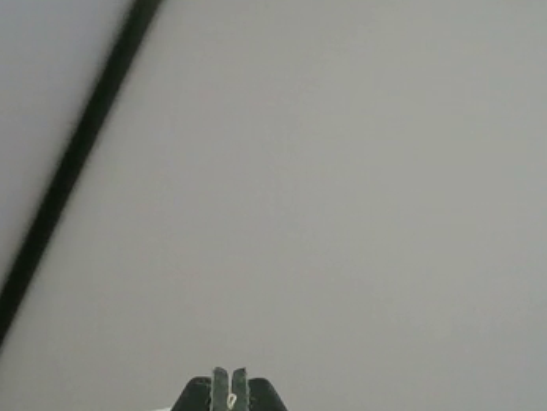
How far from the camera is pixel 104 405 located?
81.1cm

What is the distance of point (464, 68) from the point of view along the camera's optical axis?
74.4cm

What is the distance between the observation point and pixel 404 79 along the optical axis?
0.748 metres

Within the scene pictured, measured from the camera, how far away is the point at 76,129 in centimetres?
78.0

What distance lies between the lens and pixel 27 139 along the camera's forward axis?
0.674 m

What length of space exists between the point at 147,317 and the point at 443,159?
0.420m

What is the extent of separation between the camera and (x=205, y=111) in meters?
0.763

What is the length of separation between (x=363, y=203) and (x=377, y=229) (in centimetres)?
3.5

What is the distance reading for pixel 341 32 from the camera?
2.445 ft

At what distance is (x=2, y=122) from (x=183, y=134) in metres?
0.232

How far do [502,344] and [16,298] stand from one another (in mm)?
618

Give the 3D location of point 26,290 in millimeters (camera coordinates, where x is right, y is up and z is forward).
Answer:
(-329, -113, 801)

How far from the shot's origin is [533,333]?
0.771 meters

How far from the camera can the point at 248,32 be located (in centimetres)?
75.0

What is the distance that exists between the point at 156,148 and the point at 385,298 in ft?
1.114

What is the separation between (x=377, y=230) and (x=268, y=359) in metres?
0.213

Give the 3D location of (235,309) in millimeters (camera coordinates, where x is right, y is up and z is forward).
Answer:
(-49, -132, 787)

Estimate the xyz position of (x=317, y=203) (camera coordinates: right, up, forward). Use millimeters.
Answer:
(53, 2, 768)
